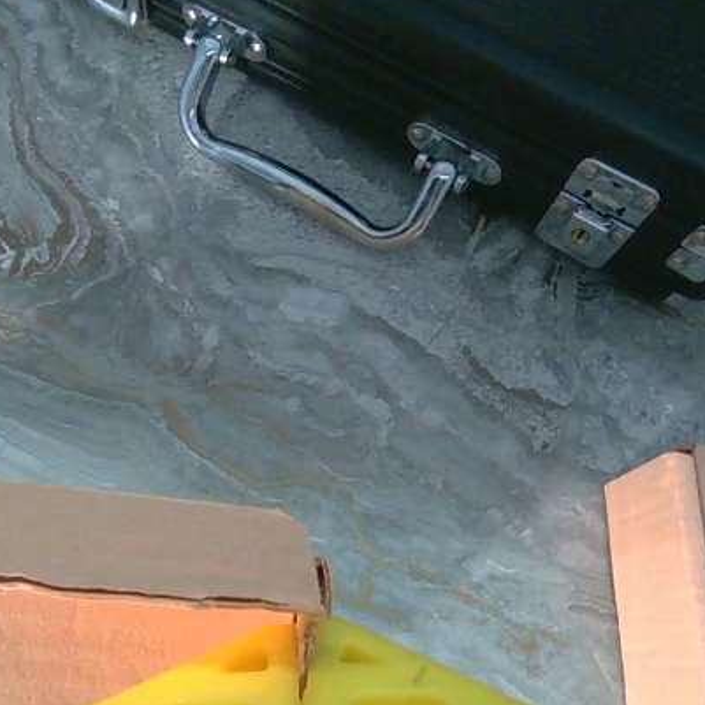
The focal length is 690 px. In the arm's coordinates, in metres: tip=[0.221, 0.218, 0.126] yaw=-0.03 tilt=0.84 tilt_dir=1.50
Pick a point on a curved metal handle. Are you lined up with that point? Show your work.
Curved metal handle: at (283, 181)
Spot straight below the gripper: (284, 678)
Gap right in the image: about 0.001 m
Gap up in the image: about 0.166 m
Image right, in the arm's axes = (cos(yaw), sin(yaw)) = (cos(-0.03), sin(-0.03)) = (1.000, -0.030)
Image up, in the arm's axes = (-sin(yaw), cos(yaw)) = (0.030, 1.000)
Move = gap right * image right + gap up * image up = 0.001 * (1.000, -0.030) + 0.166 * (0.030, 1.000) = (0.006, 0.166) m
Target = tip + move = (0.221, 0.218) + (0.006, 0.166) = (0.227, 0.384) m
Distance to move = sqrt(0.006^2 + 0.166^2) = 0.166 m
Lined up (within 0.02 m)? 0.166 >= 0.02, so no
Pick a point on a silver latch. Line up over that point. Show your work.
Silver latch: at (600, 206)
Spot straight below the gripper: (284, 678)
Gap right in the image: about 0.102 m
Gap up in the image: about 0.137 m
Image right, in the arm's axes = (cos(yaw), sin(yaw)) = (cos(-0.03), sin(-0.03)) = (1.000, -0.030)
Image up, in the arm's axes = (-sin(yaw), cos(yaw)) = (0.030, 1.000)
Move = gap right * image right + gap up * image up = 0.102 * (1.000, -0.030) + 0.137 * (0.030, 1.000) = (0.106, 0.134) m
Target = tip + move = (0.221, 0.218) + (0.106, 0.134) = (0.327, 0.352) m
Distance to move = sqrt(0.106^2 + 0.134^2) = 0.171 m
Lined up already (within 0.02 m)? 0.171 >= 0.02, so no
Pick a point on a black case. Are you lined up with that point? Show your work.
Black case: at (702, 92)
Spot straight below the gripper: (284, 678)
Gap right in the image: about 0.126 m
Gap up in the image: about 0.160 m
Image right, in the arm's axes = (cos(yaw), sin(yaw)) = (cos(-0.03), sin(-0.03)) = (1.000, -0.030)
Image up, in the arm's axes = (-sin(yaw), cos(yaw)) = (0.030, 1.000)
Move = gap right * image right + gap up * image up = 0.126 * (1.000, -0.030) + 0.160 * (0.030, 1.000) = (0.131, 0.156) m
Target = tip + move = (0.221, 0.218) + (0.131, 0.156) = (0.352, 0.374) m
Distance to move = sqrt(0.131^2 + 0.156^2) = 0.204 m
Lined up (within 0.02 m)? 0.204 >= 0.02, so no
